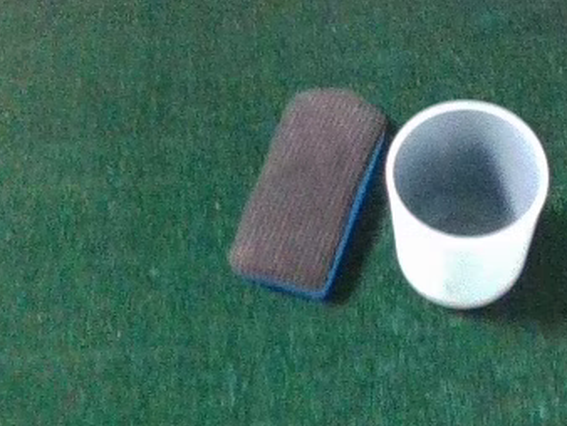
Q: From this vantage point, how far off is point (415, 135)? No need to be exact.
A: About 462 millimetres.
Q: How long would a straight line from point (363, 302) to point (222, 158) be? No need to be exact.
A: About 120 millimetres.
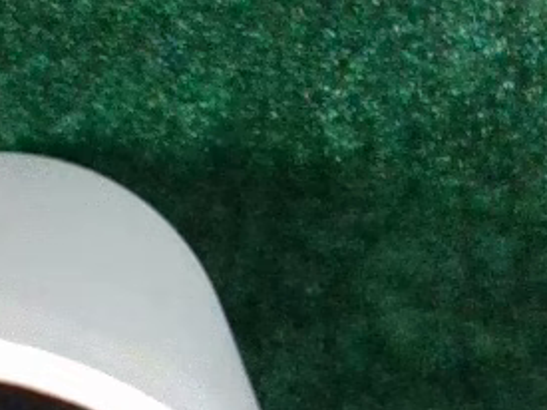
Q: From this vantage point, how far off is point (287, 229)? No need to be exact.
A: About 191 millimetres.
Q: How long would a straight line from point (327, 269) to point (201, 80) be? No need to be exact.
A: About 37 millimetres.
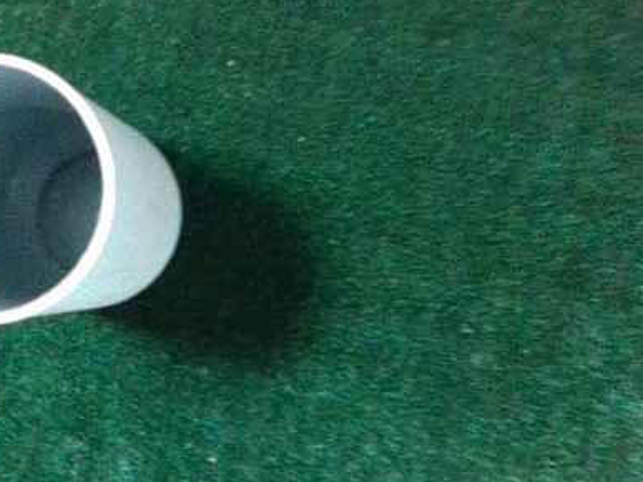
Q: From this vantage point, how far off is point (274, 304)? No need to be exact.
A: About 352 millimetres.
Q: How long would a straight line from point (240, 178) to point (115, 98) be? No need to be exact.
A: About 55 millimetres.
